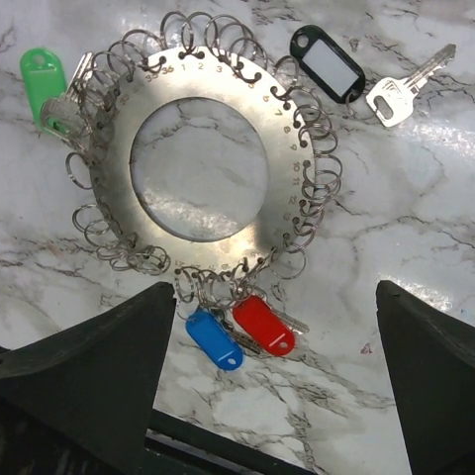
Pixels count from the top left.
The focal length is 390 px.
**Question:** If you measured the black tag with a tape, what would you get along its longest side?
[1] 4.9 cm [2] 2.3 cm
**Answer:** 1

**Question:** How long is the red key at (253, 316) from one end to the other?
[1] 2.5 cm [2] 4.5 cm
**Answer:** 2

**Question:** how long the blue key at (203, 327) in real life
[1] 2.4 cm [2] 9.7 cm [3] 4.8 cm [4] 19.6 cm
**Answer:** 3

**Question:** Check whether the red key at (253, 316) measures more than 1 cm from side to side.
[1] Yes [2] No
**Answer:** 1

